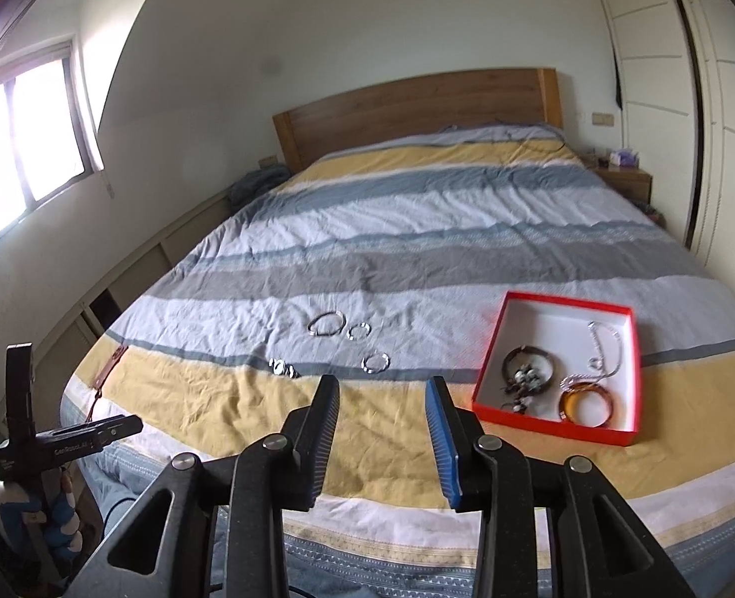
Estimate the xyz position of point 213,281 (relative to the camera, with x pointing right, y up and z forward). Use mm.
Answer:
(-465, 54, 852)

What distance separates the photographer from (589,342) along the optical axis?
13.92 inches

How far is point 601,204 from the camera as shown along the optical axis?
688mm

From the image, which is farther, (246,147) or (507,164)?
(246,147)

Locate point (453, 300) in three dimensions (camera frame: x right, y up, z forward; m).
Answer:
(0.145, -0.003, 0.512)

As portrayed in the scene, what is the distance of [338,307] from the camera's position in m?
0.581

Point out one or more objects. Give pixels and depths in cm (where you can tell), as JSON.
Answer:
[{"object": "orange bangle", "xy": [586, 403]}, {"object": "silver watch-like bracelet", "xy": [283, 367]}, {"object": "wooden headboard", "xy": [415, 109], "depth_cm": 160.5}, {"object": "large silver bangle", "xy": [327, 323]}, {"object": "nightstand", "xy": [625, 179], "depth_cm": 116.6}, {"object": "silver chain", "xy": [603, 349]}]

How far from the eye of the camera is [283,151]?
1.962 m

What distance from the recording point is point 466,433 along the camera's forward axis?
85mm

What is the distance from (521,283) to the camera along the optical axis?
495 millimetres

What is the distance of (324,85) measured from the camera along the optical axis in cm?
166.8

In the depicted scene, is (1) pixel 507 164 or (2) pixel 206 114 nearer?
(1) pixel 507 164

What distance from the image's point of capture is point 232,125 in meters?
1.947

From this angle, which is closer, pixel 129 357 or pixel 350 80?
pixel 129 357

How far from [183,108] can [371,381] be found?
2.211m

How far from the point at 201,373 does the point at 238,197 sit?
1.792 m

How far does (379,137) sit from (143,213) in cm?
151.4

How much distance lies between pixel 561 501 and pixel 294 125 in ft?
7.393
